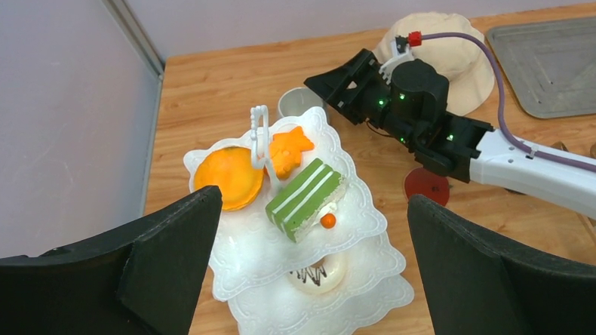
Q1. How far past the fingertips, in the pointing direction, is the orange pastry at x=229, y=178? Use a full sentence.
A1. In the pointing direction, the distance still to close between the jaws and the orange pastry at x=229, y=178 is 80 millimeters.

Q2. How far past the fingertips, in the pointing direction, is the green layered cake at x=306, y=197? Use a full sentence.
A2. In the pointing direction, the distance still to close between the jaws and the green layered cake at x=306, y=197 is 61 millimeters.

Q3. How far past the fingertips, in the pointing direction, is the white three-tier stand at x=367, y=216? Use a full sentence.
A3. In the pointing direction, the distance still to close between the jaws and the white three-tier stand at x=367, y=216 is 58 millimeters.

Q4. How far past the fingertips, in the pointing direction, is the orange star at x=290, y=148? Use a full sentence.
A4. In the pointing direction, the distance still to close between the jaws and the orange star at x=290, y=148 is 119 millimeters.

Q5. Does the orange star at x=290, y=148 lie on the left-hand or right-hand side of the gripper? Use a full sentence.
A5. Relative to my fingers, the orange star at x=290, y=148 is on my left.

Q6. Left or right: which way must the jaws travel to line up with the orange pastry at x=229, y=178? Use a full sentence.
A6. To reach the orange pastry at x=229, y=178, the hand has to go left.

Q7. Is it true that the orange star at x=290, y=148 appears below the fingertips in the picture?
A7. No.

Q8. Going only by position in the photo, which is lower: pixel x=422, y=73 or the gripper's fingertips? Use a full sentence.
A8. The gripper's fingertips are lower in the photo.

